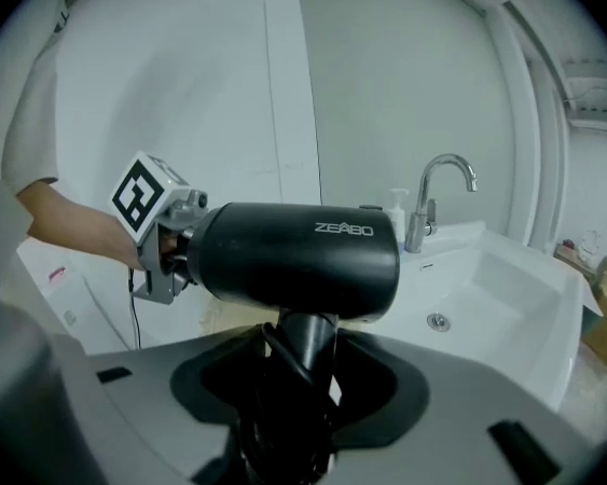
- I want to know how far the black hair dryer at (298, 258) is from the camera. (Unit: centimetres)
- Estimated at 8.0 cm.
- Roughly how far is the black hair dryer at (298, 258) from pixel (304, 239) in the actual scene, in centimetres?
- About 1.0 cm, straight-line.
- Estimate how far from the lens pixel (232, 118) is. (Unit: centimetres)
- Looks like 31.7 cm.
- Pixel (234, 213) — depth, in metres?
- Approximately 0.095 m.
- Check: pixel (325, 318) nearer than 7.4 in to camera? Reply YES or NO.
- YES.
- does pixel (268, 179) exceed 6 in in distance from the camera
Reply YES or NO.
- YES.
